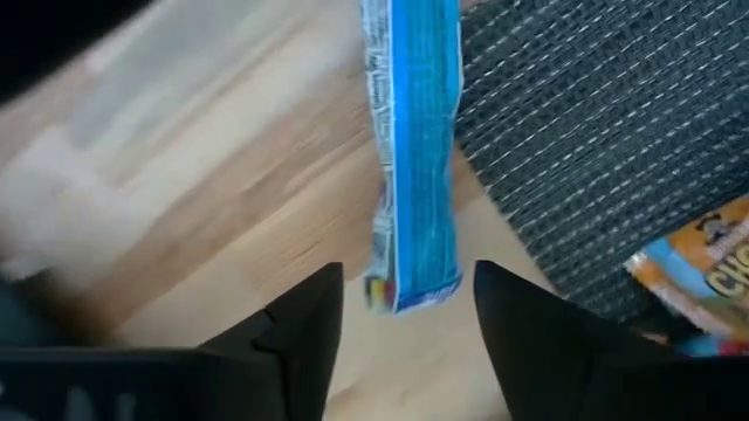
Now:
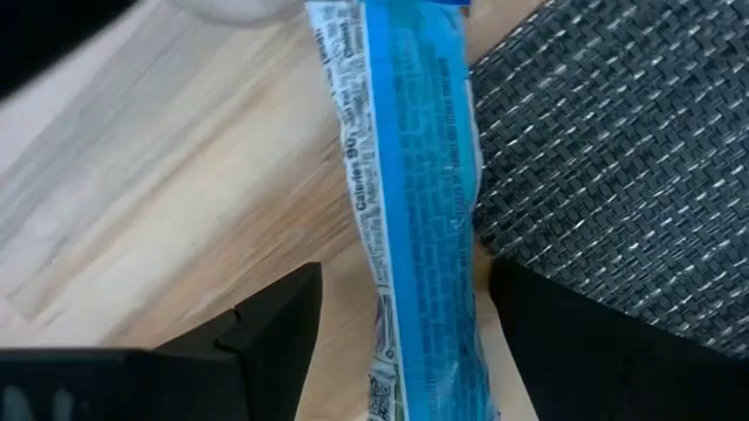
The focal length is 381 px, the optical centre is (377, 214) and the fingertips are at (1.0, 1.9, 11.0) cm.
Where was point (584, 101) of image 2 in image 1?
[543, 45]
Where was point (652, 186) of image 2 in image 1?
[585, 112]
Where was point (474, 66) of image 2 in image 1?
[466, 12]
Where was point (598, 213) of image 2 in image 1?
[544, 130]
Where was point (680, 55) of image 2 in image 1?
[614, 15]
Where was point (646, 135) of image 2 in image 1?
[584, 74]
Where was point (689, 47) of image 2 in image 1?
[620, 11]
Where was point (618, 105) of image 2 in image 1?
[566, 51]
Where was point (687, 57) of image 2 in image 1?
[618, 18]
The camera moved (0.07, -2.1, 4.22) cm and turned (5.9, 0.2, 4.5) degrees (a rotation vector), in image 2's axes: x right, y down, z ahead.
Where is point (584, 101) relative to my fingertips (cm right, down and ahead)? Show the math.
In image 1: (543, 45)
Lens distortion: small
Without the rotation = (543, 45) rotated by (-5.9, -0.2, -4.5) degrees = (523, 79)
Parallax in x = 523 − 584 = -61 px
Pixels from centre = 523 − 377 = 146 px
Depth = (focal length × move right − pixels from centre × move ahead) / parallax = (381 × 0.07 − 146 × 4.22) / (-61) = (26.67 − 616.12) / (-61) = -589.45 / (-61) = 9.7 cm
Right of the camera = (x − centre x) × depth / focal length = (584 − 377) × 9.7 / 381 = 5.3 cm
Down from the camera = (y − centre y) × depth / focal length = (101 − 214) × 9.7 / 381 = -2.9 cm
From the fingertips = (right, down, depth) − fingertips = (5.3, -2.9, 9.7) − (1.0, 1.9, 11.0) = (4.3, -4.8, -1.3) cm
If I closed now, would that point be between the fingertips? no
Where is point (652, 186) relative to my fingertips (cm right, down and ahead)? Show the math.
In image 1: (585, 112)
Lens distortion: small
Without the rotation = (585, 112) rotated by (-5.9, -0.2, -4.5) degrees = (571, 138)
Parallax in x = 571 − 652 = -81 px
Pixels from centre = 571 − 377 = 194 px
Depth = (focal length × move right − pixels from centre × move ahead) / parallax = (381 × 0.07 − 194 × 4.22) / (-81) = (26.67 − 818.68) / (-81) = -792.01 / (-81) = 9.8 cm
Right of the camera = (x − centre x) × depth / focal length = (652 − 377) × 9.8 / 381 = 7.1 cm
Down from the camera = (y − centre y) × depth / focal length = (186 − 214) × 9.8 / 381 = -0.7 cm
From the fingertips = (right, down, depth) − fingertips = (7.1, -0.7, 9.8) − (1.0, 1.9, 11.0) = (6.1, -2.6, -1.2) cm
If I closed now, would that point be between the fingertips? no
